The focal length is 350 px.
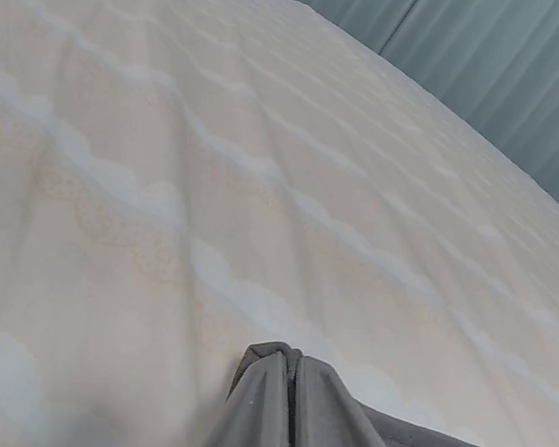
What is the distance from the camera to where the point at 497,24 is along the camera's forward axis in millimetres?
977

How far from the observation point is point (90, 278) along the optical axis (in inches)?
4.03

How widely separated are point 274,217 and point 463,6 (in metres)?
1.290

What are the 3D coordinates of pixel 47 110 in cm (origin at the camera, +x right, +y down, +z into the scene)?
(-10.8, -5.0, 13.8)

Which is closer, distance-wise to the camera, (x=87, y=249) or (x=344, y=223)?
(x=87, y=249)

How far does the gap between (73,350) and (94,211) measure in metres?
0.053

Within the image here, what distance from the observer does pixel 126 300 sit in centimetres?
10.4

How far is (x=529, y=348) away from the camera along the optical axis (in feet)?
0.681

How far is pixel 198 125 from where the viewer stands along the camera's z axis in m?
0.190

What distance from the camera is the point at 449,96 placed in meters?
1.173

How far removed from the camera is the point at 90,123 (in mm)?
147

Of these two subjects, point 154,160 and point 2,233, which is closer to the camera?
point 2,233

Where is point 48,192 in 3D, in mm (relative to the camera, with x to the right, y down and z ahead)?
(-84, -10, 113)

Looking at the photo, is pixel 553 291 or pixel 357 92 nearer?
pixel 553 291

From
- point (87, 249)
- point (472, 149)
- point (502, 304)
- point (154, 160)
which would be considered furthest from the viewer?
point (472, 149)

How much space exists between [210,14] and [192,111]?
0.245m

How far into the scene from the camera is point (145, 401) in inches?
3.44

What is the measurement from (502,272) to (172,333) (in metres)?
0.279

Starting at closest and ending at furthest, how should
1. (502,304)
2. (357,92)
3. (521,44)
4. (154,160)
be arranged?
(154,160), (502,304), (357,92), (521,44)

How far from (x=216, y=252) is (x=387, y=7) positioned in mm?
1322

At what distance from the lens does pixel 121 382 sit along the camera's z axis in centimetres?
8.8

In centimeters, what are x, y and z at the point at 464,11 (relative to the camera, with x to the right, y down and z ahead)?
(65.6, -73.8, 99.5)

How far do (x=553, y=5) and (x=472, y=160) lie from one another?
3.209 feet
